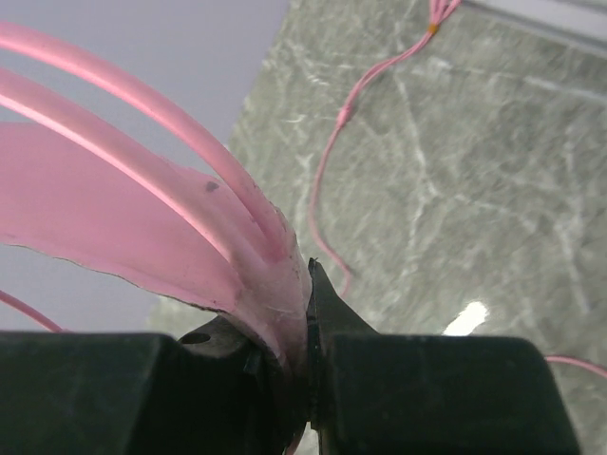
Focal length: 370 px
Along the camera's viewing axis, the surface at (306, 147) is 21.7 in out.
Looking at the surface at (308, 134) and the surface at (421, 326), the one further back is the surface at (308, 134).
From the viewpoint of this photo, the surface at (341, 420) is 1.2 in away.
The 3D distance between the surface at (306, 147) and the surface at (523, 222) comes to 12.1 in.
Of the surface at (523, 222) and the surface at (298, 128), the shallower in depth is the surface at (523, 222).
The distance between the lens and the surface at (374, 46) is 18.9 in.
